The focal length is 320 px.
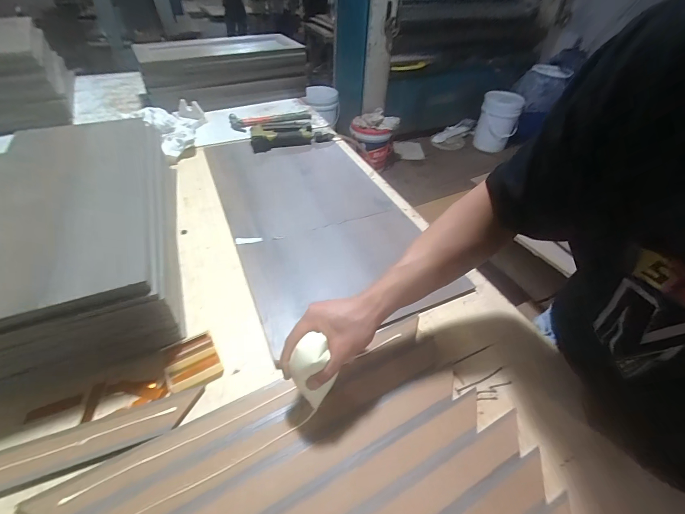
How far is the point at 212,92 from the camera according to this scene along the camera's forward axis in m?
1.142

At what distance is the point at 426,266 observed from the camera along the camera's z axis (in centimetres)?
39.9

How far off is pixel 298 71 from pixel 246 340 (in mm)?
1170

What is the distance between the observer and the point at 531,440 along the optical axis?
1.323 ft

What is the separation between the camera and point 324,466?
1.214 ft

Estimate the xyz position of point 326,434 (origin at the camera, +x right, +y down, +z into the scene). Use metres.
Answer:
(-0.020, 0.218, 0.394)

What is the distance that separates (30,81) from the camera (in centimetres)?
93.5

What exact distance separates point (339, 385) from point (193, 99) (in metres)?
1.089

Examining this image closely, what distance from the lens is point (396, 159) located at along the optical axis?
2720 millimetres

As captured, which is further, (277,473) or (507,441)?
(507,441)

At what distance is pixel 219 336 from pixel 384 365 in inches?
9.95

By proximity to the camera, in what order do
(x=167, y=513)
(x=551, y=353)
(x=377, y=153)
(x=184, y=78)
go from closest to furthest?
(x=167, y=513) < (x=551, y=353) < (x=184, y=78) < (x=377, y=153)

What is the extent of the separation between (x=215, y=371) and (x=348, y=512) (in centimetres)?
24.3

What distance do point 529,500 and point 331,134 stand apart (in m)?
0.962

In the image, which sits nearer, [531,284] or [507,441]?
[507,441]

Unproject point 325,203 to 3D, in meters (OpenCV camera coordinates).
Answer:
(-0.041, -0.127, 0.753)

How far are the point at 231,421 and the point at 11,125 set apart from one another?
4.046 ft

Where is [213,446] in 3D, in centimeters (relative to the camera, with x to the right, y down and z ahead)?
(-15.3, 22.5, 38.0)

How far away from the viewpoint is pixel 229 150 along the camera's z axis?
966mm

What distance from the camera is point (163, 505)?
0.342 metres

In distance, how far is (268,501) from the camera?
34.5 cm

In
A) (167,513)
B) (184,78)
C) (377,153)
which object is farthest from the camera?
(377,153)

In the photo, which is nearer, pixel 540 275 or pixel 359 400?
pixel 359 400
